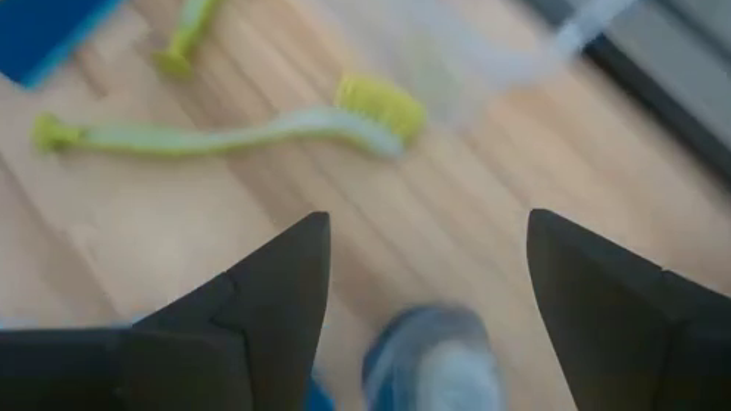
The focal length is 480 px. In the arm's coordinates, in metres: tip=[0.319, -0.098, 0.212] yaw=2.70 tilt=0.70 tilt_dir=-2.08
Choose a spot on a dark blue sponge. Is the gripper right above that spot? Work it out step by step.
Dark blue sponge: at (24, 34)
Where the gripper would land: (383, 287)
Gap right in the picture ≈ -0.267 m
Gap up in the picture ≈ 0.175 m
Picture right, in the arm's axes = (cos(yaw), sin(yaw)) = (cos(2.70), sin(2.70)) = (-0.904, 0.427)
Picture up, in the arm's axes = (-sin(yaw), cos(yaw)) = (-0.427, -0.904)
Move = gap right × picture right + gap up × picture up = -0.267 × (-0.904, 0.427) + 0.175 × (-0.427, -0.904) = (0.167, -0.272) m
New position = tip + move = (0.319, -0.098) + (0.167, -0.272) = (0.486, -0.370) m
Distance to move = √(0.167² + (-0.272)²) = 0.319 m
Lined up (within 0.02 m)? 0.319 ≥ 0.02, so no
